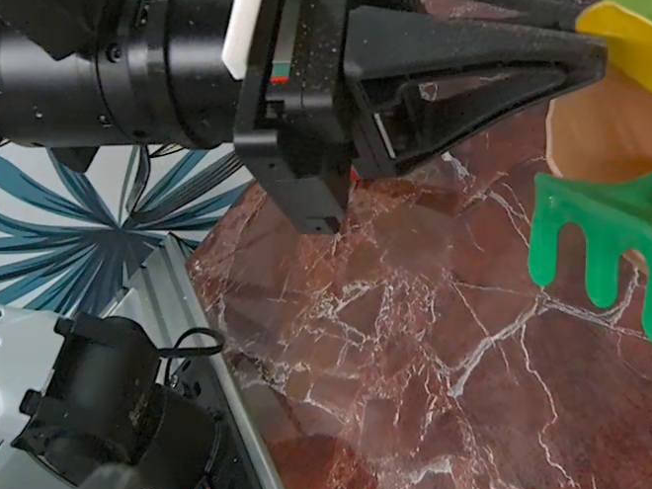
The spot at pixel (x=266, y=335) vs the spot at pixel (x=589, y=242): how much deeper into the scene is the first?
32.8 centimeters
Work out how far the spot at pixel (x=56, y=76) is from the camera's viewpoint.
22.1 centimeters
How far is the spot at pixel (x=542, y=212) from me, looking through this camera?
28.1 centimeters
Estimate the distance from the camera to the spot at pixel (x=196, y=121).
22.0 centimeters
